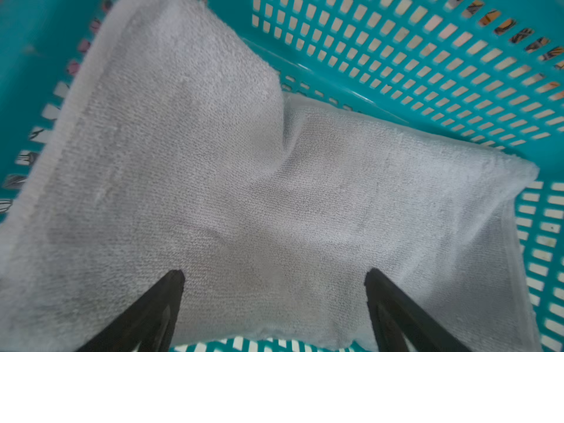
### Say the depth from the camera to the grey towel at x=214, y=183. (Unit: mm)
135 mm

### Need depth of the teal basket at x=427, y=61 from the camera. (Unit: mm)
138 mm

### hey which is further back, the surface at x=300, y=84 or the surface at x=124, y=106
the surface at x=300, y=84

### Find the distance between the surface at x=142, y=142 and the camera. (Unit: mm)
102 mm

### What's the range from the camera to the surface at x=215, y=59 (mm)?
109 mm

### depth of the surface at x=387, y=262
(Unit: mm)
165 mm

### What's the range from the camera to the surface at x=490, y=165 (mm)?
156 mm

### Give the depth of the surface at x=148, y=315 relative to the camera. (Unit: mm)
71 mm

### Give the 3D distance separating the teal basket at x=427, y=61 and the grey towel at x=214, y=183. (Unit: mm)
168 mm

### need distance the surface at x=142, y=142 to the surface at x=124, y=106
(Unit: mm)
18 mm

